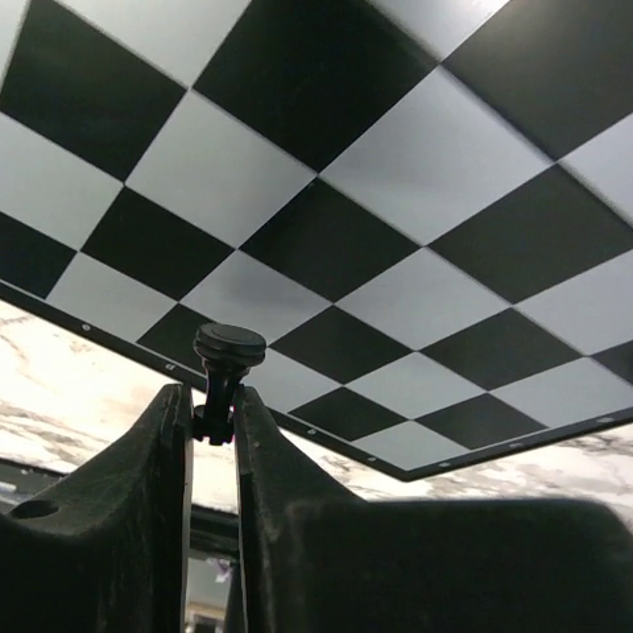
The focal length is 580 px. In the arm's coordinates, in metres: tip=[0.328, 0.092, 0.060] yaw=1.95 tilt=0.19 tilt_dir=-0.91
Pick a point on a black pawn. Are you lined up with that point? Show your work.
Black pawn: at (227, 350)
Where the gripper would land: (233, 308)
Offset right in the picture ≈ 0.004 m
Offset up in the picture ≈ 0.020 m, after correcting for the viewing angle (in raw pixels, the point is below the landing spot)
Picture right, in the arm's axes = (cos(yaw), sin(yaw)) = (cos(1.95), sin(1.95)) = (-0.370, 0.929)
Picture up, in the arm's axes = (-sin(yaw), cos(yaw)) = (-0.929, -0.370)
Move = offset right × picture right + offset up × picture up = 0.004 × (-0.370, 0.929) + 0.020 × (-0.929, -0.370) = (-0.020, -0.004) m
New position = tip + move = (0.328, 0.092) + (-0.020, -0.004) = (0.308, 0.088) m
Length of the move = √((-0.020)² + (-0.004)²) = 0.02040 m
Lined up (within 0.02 m)? 0.02040 ≥ 0.02, so no
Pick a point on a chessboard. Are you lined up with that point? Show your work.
Chessboard: at (410, 198)
Where the gripper would land: (233, 308)
Offset right in the picture ≈ 0.040 m
Offset up in the picture ≈ 0.049 m
Picture right, in the arm's axes = (cos(yaw), sin(yaw)) = (cos(1.95), sin(1.95)) = (-0.370, 0.929)
Picture up, in the arm's axes = (-sin(yaw), cos(yaw)) = (-0.929, -0.370)
Move = offset right × picture right + offset up × picture up = 0.040 × (-0.370, 0.929) + 0.049 × (-0.929, -0.370) = (-0.060, 0.019) m
New position = tip + move = (0.328, 0.092) + (-0.060, 0.019) = (0.268, 0.111) m
Length of the move = √((-0.060)² + 0.019²) = 0.063 m
Lined up (within 0.02 m)? 0.063 ≥ 0.02, so no
